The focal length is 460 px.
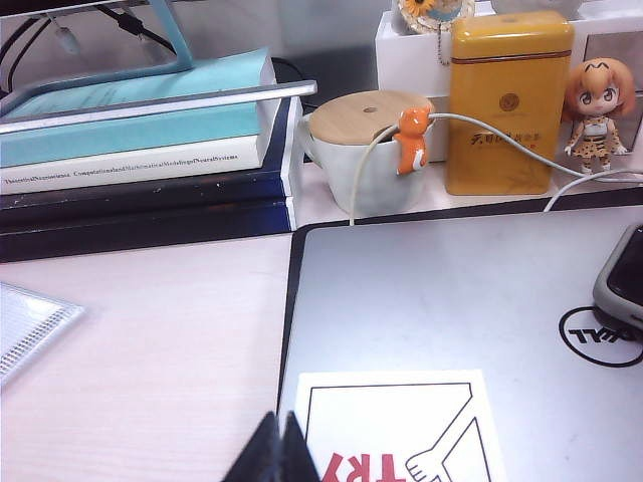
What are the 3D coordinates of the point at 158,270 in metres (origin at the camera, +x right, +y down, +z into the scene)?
(-0.135, 0.025, 0.366)

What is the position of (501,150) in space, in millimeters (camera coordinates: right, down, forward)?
(141, -72, 369)

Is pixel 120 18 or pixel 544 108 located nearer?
pixel 544 108

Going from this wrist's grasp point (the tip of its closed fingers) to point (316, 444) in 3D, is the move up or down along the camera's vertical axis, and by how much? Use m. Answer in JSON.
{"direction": "down", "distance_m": 0.054}

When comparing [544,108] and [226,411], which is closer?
[226,411]

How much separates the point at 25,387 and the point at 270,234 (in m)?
0.20

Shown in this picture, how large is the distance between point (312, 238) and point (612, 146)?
10.19 inches

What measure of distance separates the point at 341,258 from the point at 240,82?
0.21m

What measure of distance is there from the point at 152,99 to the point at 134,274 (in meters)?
0.15

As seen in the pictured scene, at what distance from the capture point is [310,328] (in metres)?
0.26

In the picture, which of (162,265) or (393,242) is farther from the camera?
(162,265)

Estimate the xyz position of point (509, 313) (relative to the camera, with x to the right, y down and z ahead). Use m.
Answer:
(0.100, 0.041, 0.250)

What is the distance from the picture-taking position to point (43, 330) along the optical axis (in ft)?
1.04

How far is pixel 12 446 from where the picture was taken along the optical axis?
248 millimetres

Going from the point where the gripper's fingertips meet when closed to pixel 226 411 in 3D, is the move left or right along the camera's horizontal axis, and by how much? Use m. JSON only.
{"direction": "left", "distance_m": 0.046}

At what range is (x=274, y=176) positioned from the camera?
0.37 m

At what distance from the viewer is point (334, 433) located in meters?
0.21

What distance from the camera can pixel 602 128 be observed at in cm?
36.5

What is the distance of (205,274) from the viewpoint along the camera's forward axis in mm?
354

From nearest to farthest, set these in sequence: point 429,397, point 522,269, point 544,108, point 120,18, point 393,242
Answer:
1. point 429,397
2. point 522,269
3. point 393,242
4. point 544,108
5. point 120,18

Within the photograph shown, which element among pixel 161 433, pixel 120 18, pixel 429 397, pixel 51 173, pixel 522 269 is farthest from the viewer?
pixel 120 18

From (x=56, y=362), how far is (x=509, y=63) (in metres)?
0.37

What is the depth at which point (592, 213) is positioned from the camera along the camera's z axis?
31.2 centimetres

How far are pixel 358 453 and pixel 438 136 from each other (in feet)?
0.99

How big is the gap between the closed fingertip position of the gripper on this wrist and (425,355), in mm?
153

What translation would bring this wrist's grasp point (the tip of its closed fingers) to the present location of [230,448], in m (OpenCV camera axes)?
(-0.040, 0.069, 0.138)

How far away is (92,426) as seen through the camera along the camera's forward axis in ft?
0.83
